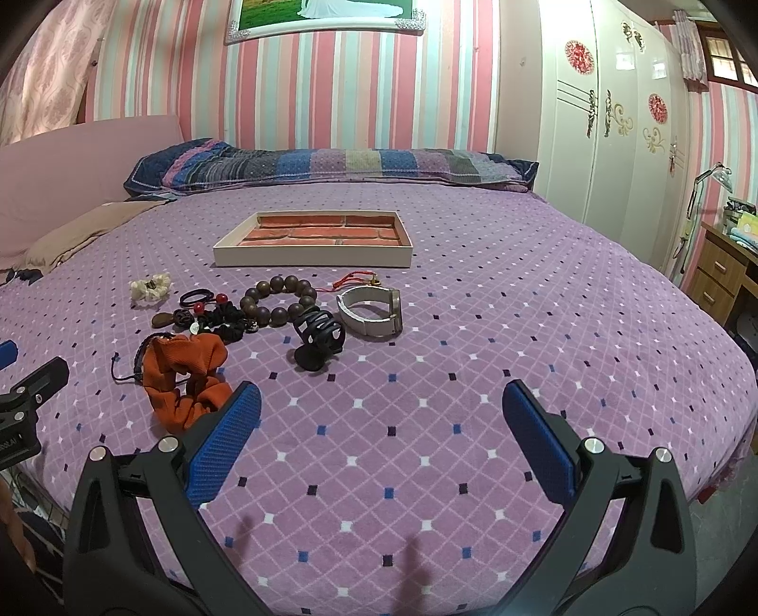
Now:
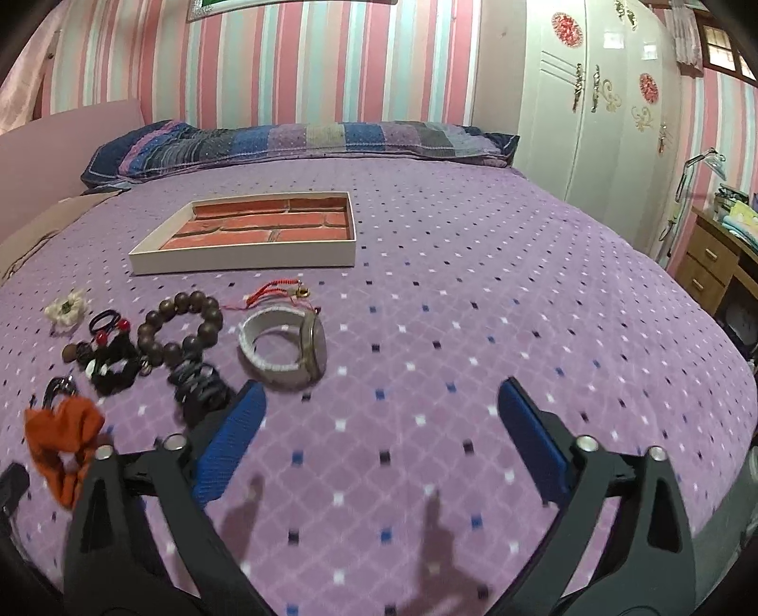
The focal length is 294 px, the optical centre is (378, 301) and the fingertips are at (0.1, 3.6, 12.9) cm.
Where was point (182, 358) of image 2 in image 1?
[286, 320]
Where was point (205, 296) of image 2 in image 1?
[298, 280]
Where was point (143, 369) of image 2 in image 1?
[251, 328]
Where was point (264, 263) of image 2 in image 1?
[337, 262]
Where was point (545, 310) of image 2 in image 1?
[557, 300]
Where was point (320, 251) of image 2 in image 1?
[384, 254]
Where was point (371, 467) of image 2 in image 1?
[444, 382]
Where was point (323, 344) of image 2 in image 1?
[402, 310]
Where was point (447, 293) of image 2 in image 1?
[483, 286]
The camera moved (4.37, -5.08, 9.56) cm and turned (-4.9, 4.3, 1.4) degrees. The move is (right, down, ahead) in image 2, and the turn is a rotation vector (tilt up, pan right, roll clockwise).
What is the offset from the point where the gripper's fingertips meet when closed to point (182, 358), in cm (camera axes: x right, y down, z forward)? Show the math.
Same point in image 1: (286, 320)
Lens distortion: too large to triangulate
Depth by eye ≈ 20.3 cm
Right of the camera ≈ -16.5 cm
Down from the camera ≈ 4.8 cm
From the fingertips = (right, down, depth) - fingertips = (-16.5, 4.8, 20.3) - (0.1, 3.6, 12.9) = (-16.6, 1.2, 7.4) cm
Would closing now pinch that exact spot? no
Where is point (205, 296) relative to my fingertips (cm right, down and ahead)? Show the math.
Same point in image 1: (298, 280)
Lens distortion: too large to triangulate
Depth by eye ≈ 25.9 cm
Right of the camera ≈ -17.4 cm
Down from the camera ≈ -0.5 cm
From the fingertips = (right, down, depth) - fingertips = (-17.4, -0.5, 25.9) - (0.1, 3.6, 12.9) = (-17.5, -4.1, 13.0) cm
Would closing now pinch that exact spot? no
